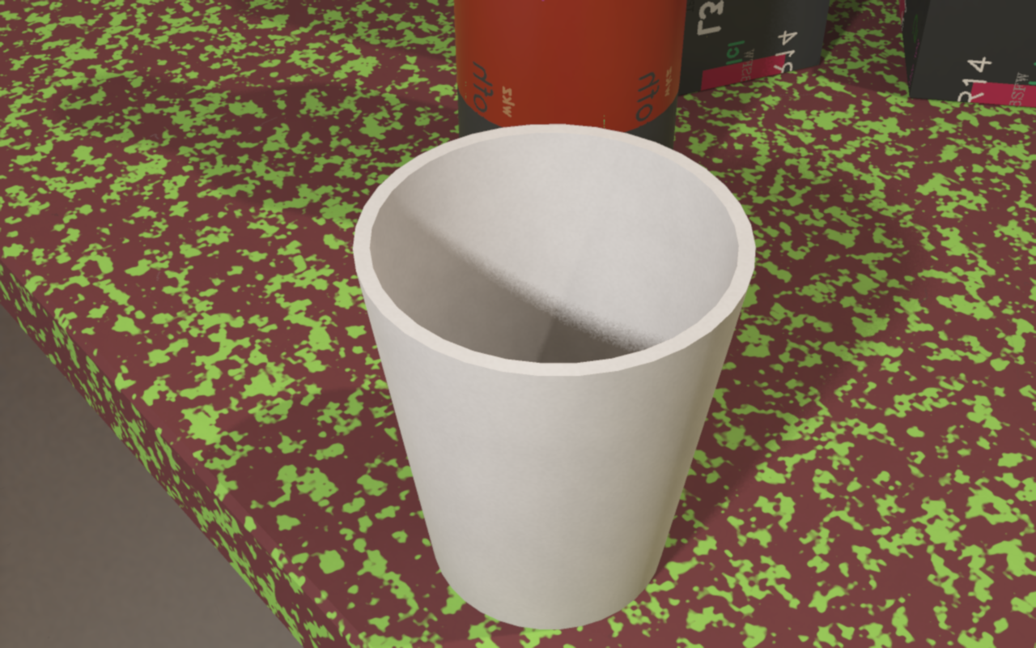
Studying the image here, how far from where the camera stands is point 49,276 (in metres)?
0.376

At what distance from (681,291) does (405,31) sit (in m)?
0.224

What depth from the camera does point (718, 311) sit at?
238mm

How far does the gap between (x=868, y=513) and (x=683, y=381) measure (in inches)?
3.76

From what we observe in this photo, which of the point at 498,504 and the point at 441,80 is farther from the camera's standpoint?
the point at 441,80

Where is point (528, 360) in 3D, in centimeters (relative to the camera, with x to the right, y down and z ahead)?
(0.2, 0.8, 30.9)

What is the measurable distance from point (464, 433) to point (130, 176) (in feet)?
0.673

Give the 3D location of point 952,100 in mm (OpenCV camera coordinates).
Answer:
(137, -70, 438)

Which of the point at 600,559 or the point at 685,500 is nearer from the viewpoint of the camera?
the point at 600,559

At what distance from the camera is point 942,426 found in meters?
0.334

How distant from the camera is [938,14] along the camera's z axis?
42.0cm

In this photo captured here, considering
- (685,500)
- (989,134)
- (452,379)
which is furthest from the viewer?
(989,134)

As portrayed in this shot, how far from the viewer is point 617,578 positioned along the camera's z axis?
28.2 cm

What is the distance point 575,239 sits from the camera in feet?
0.955

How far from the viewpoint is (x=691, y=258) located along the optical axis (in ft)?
0.901

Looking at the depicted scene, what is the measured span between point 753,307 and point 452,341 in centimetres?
10.4

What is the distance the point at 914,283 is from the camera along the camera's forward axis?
1.224 ft
